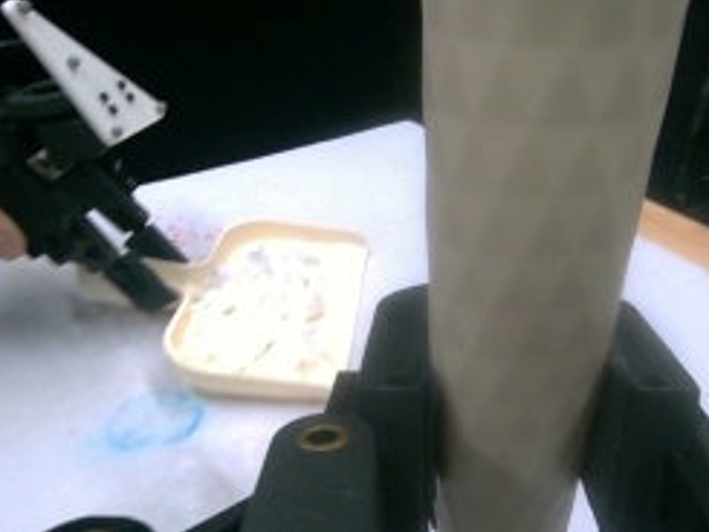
Q1. If the arms must not cross, with one working from the image's left and the other from its right, which object goes to the left arm, the pale brush handle at (533, 264) or the dustpan at (261, 313)?
A1. the dustpan

Q2. Would nudging the dustpan at (261, 313) rightward in the camera's view give it more room from the pale brush handle at (533, 264)?
A2. no

